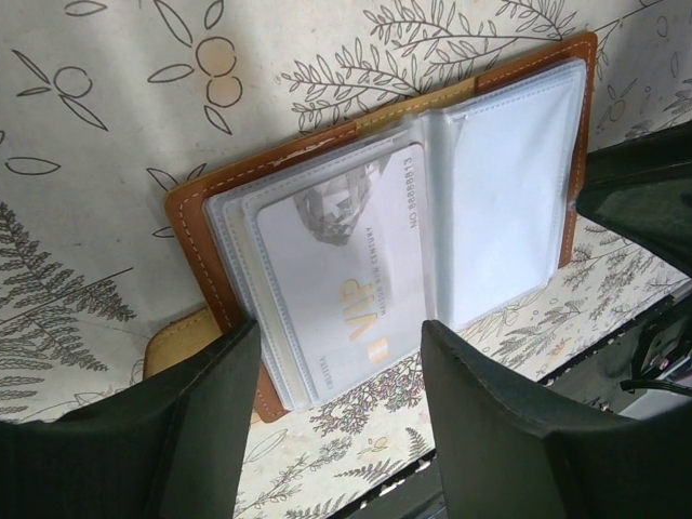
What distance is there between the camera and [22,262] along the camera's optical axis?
112 mm

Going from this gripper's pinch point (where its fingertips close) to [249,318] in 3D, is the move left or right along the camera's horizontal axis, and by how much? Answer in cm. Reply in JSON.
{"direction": "left", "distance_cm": 2.9}

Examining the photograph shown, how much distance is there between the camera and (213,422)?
0.309 feet

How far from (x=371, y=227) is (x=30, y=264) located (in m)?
0.09

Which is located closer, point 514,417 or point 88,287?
point 514,417

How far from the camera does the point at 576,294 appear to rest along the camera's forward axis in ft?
0.85

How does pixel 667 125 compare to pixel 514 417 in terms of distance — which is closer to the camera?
pixel 514 417

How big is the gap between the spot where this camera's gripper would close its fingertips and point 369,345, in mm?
27

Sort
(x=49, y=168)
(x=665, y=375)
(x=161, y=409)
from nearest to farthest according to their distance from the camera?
(x=161, y=409) → (x=49, y=168) → (x=665, y=375)

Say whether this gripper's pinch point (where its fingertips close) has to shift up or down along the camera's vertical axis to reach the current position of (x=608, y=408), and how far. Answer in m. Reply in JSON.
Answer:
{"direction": "down", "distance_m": 0.096}

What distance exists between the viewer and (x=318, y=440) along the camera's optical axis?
0.680 feet

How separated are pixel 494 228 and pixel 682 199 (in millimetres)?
65

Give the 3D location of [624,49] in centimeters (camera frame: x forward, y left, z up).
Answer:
(17.8, -10.8, 8.1)

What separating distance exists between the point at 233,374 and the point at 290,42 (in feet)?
0.27

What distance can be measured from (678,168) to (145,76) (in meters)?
0.17

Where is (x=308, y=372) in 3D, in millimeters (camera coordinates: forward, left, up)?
(163, 13, -40)

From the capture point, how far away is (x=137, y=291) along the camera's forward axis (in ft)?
0.43

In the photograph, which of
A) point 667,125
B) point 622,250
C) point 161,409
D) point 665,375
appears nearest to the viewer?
point 161,409

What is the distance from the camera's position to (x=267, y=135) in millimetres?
126

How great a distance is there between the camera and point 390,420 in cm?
22.8

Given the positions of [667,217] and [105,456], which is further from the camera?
[667,217]

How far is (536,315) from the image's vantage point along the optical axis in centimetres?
24.8

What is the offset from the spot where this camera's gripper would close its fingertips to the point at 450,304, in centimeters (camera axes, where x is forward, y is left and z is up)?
(3.3, -4.2, 0.3)

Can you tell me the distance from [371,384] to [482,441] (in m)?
0.13

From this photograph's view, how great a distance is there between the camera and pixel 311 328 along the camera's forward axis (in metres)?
0.15

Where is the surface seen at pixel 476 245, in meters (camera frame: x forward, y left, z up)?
(0.173, -0.049, 0.005)

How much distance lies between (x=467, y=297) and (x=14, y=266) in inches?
5.89
